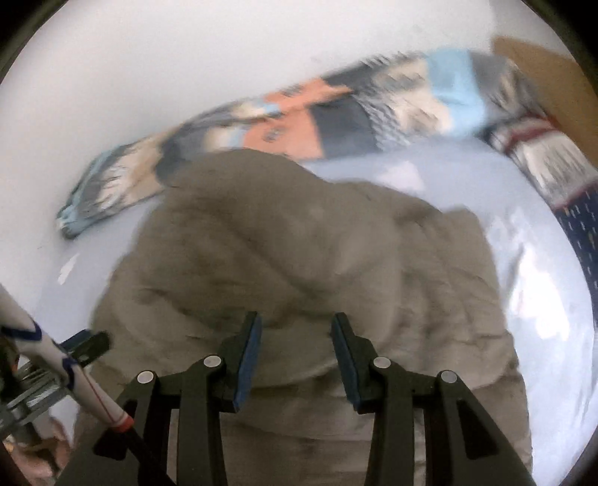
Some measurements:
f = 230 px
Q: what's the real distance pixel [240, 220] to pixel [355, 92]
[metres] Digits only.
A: 0.493
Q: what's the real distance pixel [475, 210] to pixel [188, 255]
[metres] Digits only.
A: 0.387
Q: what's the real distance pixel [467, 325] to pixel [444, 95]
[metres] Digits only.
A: 0.481
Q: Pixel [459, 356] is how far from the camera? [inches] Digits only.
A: 5.0
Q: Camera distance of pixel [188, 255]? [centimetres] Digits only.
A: 17.2
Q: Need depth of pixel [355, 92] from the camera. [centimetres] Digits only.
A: 43.8
